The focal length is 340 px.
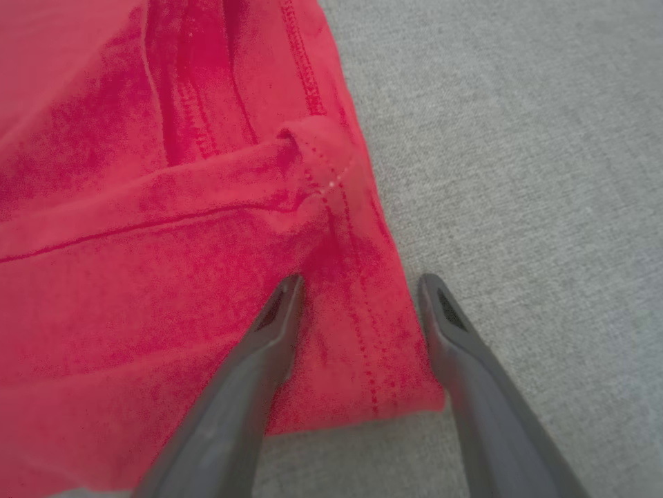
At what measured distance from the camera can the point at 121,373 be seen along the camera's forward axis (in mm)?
95

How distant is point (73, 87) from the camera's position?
0.407ft

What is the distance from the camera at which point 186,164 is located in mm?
110

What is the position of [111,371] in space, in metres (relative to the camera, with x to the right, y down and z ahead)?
(-0.060, 0.034, 0.096)

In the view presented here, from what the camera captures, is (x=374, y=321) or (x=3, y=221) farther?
(x=3, y=221)

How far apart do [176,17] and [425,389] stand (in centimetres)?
15.6

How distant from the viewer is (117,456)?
8.9 centimetres

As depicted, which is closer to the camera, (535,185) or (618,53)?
(535,185)

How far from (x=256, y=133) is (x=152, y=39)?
2.04 inches

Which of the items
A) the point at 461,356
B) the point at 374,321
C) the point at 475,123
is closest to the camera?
the point at 461,356

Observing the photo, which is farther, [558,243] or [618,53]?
[618,53]

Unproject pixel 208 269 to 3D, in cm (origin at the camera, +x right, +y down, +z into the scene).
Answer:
(-3.6, 0.6, 10.5)

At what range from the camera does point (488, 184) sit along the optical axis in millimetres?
107

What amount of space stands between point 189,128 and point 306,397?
9.7cm

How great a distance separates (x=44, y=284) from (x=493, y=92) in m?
0.160

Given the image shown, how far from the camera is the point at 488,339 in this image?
9.0 cm

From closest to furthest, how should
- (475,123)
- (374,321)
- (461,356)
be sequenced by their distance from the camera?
(461,356) → (374,321) → (475,123)

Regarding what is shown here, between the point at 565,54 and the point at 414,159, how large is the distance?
8.2cm

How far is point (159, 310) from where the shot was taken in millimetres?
102

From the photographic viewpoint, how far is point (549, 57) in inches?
4.98

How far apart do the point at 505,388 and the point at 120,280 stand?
0.354 feet

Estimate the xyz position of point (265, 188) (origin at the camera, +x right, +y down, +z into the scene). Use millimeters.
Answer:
(-19, -18, 105)

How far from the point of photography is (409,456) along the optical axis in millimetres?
82
